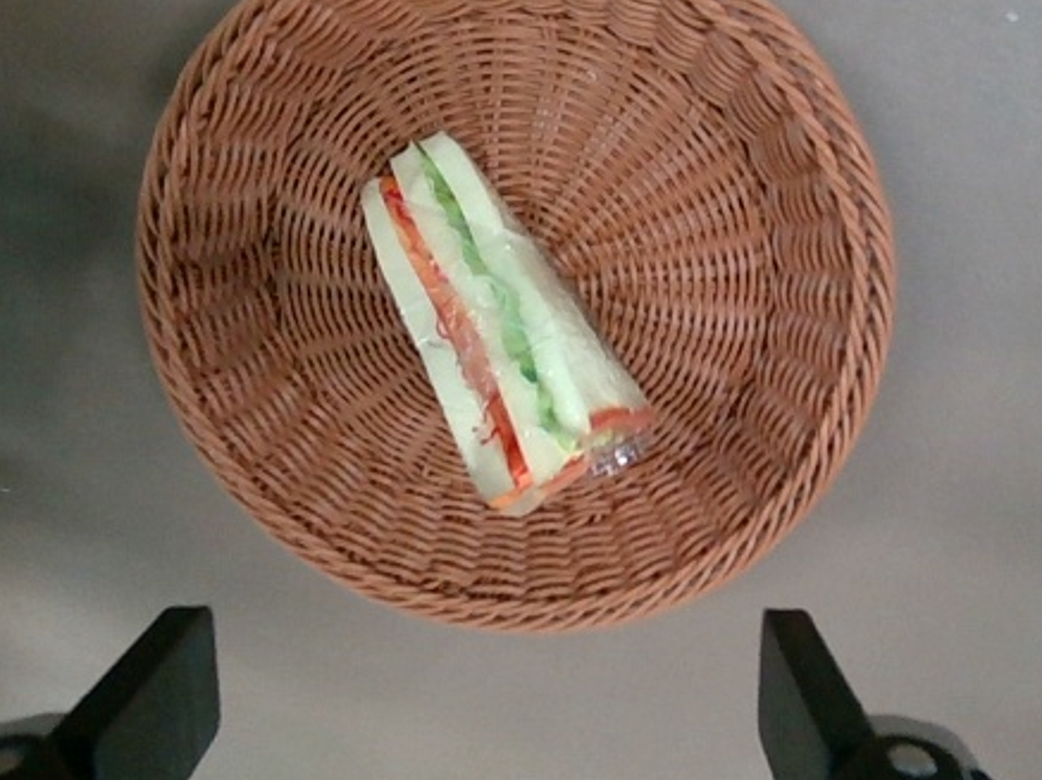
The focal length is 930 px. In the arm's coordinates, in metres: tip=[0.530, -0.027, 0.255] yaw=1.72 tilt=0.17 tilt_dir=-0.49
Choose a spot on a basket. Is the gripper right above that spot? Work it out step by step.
Basket: pixel (249, 98)
Where the gripper would land: (573, 336)
Offset right in the picture ≈ -0.129 m
Offset up in the picture ≈ 0.078 m
Picture right, in the arm's axes = (cos(yaw), sin(yaw)) = (cos(1.72), sin(1.72)) = (-0.149, 0.989)
Picture up, in the arm's axes = (-sin(yaw), cos(yaw)) = (-0.989, -0.149)
Move = offset right · picture right + offset up · picture up = -0.129 · (-0.149, 0.989) + 0.078 · (-0.989, -0.149) = (-0.058, -0.139) m
New position = tip + move = (0.530, -0.027) + (-0.058, -0.139) = (0.472, -0.166) m
Distance to move = √((-0.058)² + (-0.139)²) = 0.151 m
Lined up (within 0.02 m)? 0.151 ≥ 0.02, so no
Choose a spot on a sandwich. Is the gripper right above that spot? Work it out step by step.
Sandwich: pixel (499, 325)
Where the gripper would land: (573, 336)
Offset right in the picture ≈ -0.025 m
Offset up in the picture ≈ 0.004 m
Picture right, in the arm's axes = (cos(yaw), sin(yaw)) = (cos(1.72), sin(1.72)) = (-0.149, 0.989)
Picture up, in the arm's axes = (-sin(yaw), cos(yaw)) = (-0.989, -0.149)
Move = offset right · picture right + offset up · picture up = -0.025 · (-0.149, 0.989) + 0.004 · (-0.989, -0.149) = (0.000, -0.025) m
New position = tip + move = (0.530, -0.027) + (0.000, -0.025) = (0.530, -0.052) m
Distance to move = √(0.000² + (-0.025)²) = 0.025 m
Lined up (within 0.02 m)? 0.025 ≥ 0.02, so no
